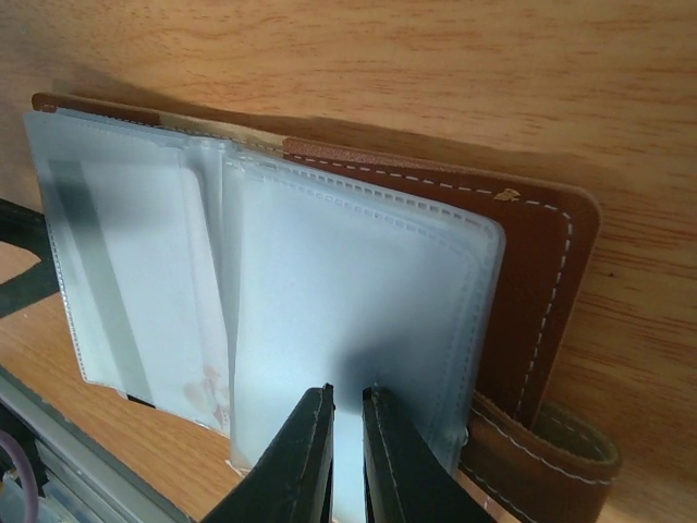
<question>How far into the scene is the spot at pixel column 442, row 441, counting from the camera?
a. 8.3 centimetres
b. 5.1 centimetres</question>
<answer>a</answer>
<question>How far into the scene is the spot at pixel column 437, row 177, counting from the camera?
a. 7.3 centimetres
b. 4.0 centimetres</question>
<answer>a</answer>
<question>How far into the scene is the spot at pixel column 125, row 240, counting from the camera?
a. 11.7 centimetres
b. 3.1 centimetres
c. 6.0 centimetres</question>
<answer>a</answer>
